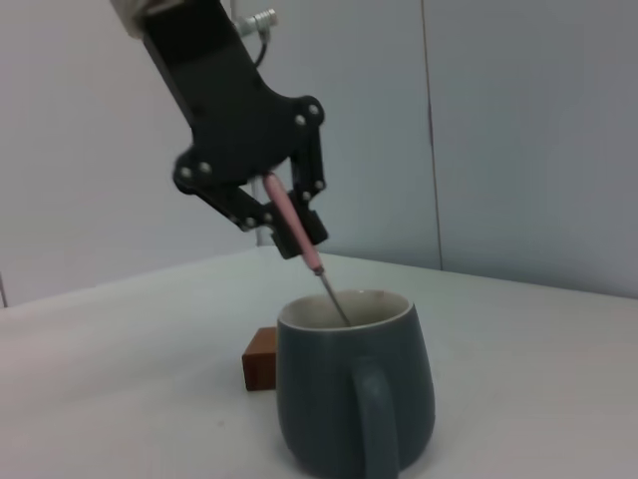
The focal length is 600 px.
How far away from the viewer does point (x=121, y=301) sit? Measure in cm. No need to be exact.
78cm.
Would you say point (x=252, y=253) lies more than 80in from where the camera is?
No.
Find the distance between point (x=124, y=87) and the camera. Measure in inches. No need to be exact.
34in.
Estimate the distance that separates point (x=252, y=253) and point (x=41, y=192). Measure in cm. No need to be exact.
33cm.
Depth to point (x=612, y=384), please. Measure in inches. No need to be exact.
16in.
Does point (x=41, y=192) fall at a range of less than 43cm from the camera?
No.
